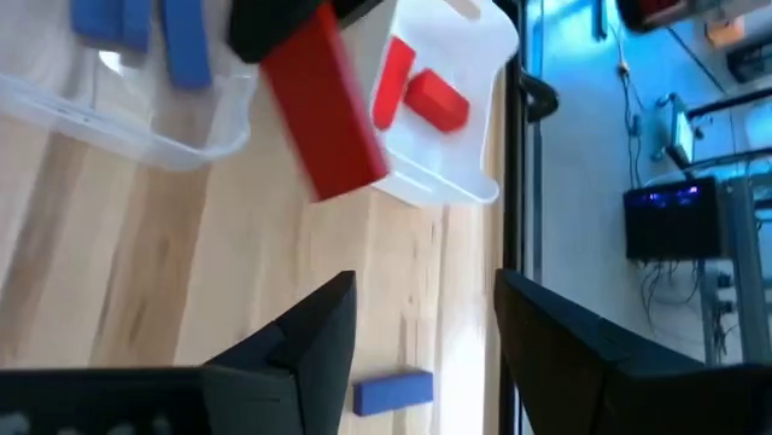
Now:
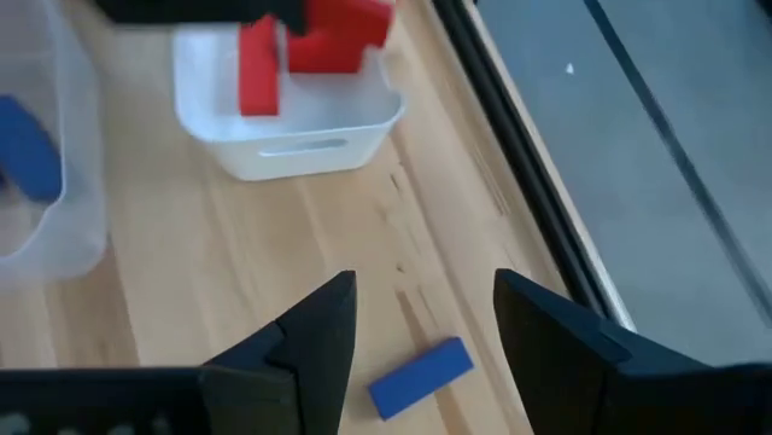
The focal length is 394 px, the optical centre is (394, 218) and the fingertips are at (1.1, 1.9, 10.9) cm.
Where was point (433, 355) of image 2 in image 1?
[409, 379]
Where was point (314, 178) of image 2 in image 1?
[383, 196]
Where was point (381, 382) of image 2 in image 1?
[369, 385]
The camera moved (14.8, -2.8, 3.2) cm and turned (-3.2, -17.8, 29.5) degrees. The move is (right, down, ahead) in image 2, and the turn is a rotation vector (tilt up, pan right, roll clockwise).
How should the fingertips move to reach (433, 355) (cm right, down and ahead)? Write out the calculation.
In image 1: (409, 379)
Lens distortion: small
With the camera's turn undone = (409, 379) rotated by (3.2, 17.8, -29.5) degrees = (610, 306)
Disparity in x = 610 - 433 = 177 px
Pixels from centre = 610 - 394 = 216 px
Depth = (focal length * move right - pixels from centre * move ahead) / disparity = (394 * 14.8 - 216 * 3.2) / 177 = (5831.2 - 691.2) / 177 = 5140 / 177 = 29.0 cm
Right of the camera = (x - centre x) * depth / focal length = (433 - 394) * 29.0 / 394 = 2.9 cm
Down from the camera = (y - centre y) * depth / focal length = (355 - 218) * 29.0 / 394 = 10.1 cm
Offset = (right, down, depth) - fingertips = (2.9, 10.1, 29.0) - (1.1, 1.9, 10.9) = (1.8, 8.2, 18.1) cm
Between the fingers? no
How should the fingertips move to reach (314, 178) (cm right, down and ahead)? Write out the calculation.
In image 1: (383, 196)
Lens distortion: small
With the camera's turn undone = (383, 196) rotated by (3.2, 17.8, -29.5) degrees = (487, 150)
Disparity in x = 487 - 314 = 173 px
Pixels from centre = 487 - 394 = 93 px
Depth = (focal length * move right - pixels from centre * move ahead) / disparity = (394 * 14.8 - 93 * 3.2) / 173 = (5831.2 - 297.6) / 173 = 5533.6 / 173 = 32.0 cm
Right of the camera = (x - centre x) * depth / focal length = (314 - 394) * 32.0 / 394 = -6.5 cm
Down from the camera = (y - centre y) * depth / focal length = (178 - 218) * 32.0 / 394 = -3.2 cm
Offset = (right, down, depth) - fingertips = (-6.5, -3.2, 32.0) - (1.1, 1.9, 10.9) = (-7.6, -5.1, 21.1) cm
Between the fingers? no
